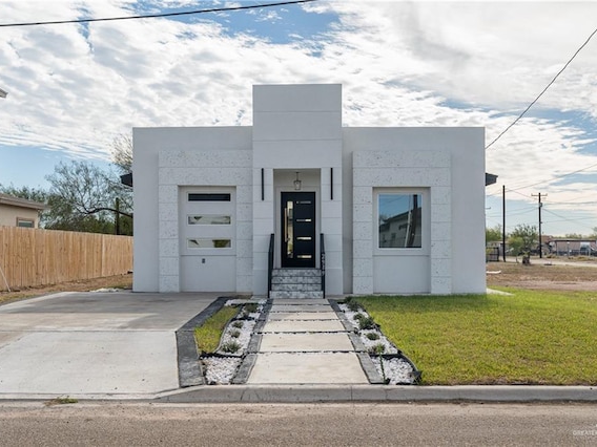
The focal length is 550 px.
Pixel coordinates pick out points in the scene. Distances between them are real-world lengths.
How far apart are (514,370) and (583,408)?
0.96 meters

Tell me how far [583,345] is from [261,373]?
15.0 ft

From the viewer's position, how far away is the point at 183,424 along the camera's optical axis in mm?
5246

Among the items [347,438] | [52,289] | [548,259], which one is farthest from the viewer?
[548,259]

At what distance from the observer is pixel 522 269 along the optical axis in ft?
115

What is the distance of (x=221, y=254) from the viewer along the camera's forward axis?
50.0 ft

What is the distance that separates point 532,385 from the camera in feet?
19.9

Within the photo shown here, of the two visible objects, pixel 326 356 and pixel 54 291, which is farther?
pixel 54 291

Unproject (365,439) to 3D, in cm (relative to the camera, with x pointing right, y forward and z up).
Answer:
(58, 481, -187)

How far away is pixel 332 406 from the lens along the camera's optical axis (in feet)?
19.1

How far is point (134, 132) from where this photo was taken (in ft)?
50.4

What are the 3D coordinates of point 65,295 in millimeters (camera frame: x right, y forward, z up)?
(-6084, 14469, -1881)

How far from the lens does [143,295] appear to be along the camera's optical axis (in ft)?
47.3

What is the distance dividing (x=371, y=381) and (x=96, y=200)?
32.7m

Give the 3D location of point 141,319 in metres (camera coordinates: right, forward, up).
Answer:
(-2.90, 10.22, -1.77)

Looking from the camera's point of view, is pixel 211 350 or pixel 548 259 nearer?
pixel 211 350

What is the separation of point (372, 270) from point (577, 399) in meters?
8.70

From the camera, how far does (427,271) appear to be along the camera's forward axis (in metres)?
14.7

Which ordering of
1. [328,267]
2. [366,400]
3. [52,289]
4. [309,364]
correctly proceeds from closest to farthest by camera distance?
1. [366,400]
2. [309,364]
3. [328,267]
4. [52,289]

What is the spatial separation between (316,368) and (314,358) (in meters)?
0.52

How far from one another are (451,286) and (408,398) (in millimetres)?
9223

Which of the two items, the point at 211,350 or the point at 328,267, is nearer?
the point at 211,350

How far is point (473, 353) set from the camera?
7384mm
